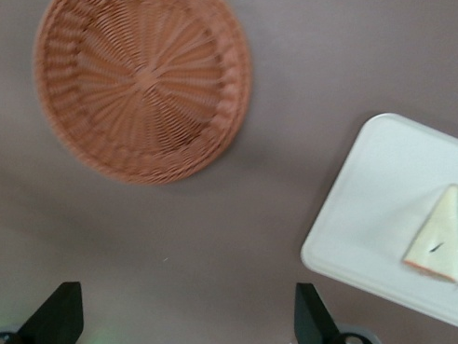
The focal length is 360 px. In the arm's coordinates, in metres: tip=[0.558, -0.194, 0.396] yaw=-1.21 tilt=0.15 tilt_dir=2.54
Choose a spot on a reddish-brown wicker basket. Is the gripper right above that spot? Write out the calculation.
Reddish-brown wicker basket: at (141, 67)
Spot straight below the gripper: (241, 140)
Gap right in the picture: about -0.143 m
Gap up in the picture: about 0.106 m
Picture right, in the arm's axes = (cos(yaw), sin(yaw)) = (cos(-1.21), sin(-1.21)) = (0.353, -0.936)
Picture up, in the arm's axes = (-sin(yaw), cos(yaw)) = (0.936, 0.353)
Move = gap right * picture right + gap up * picture up = -0.143 * (0.353, -0.936) + 0.106 * (0.936, 0.353) = (0.049, 0.171) m
Target = tip + move = (0.558, -0.194) + (0.049, 0.171) = (0.607, -0.023) m
Distance to move = sqrt(0.049^2 + 0.171^2) = 0.178 m
Lined up (within 0.02 m)? 0.178 >= 0.02, so no
